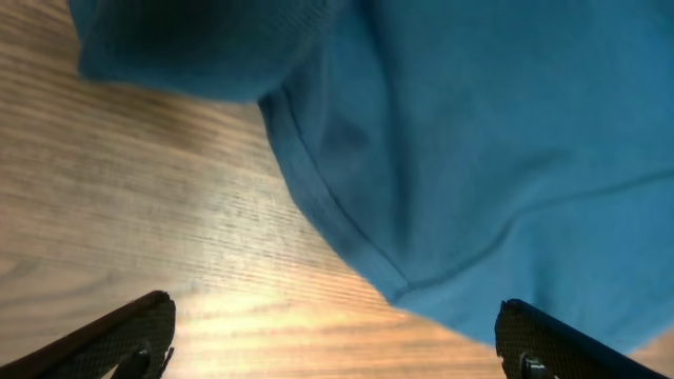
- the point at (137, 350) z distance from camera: 8.0 cm
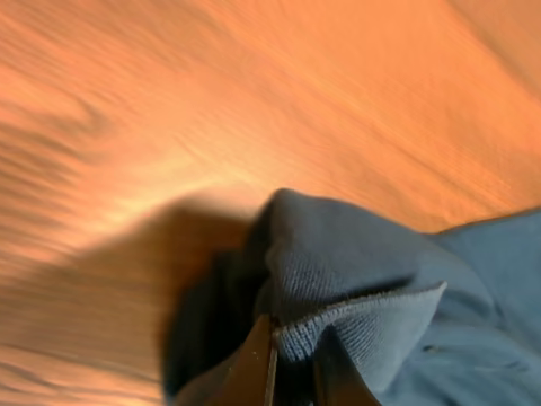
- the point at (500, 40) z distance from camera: 36.6 cm
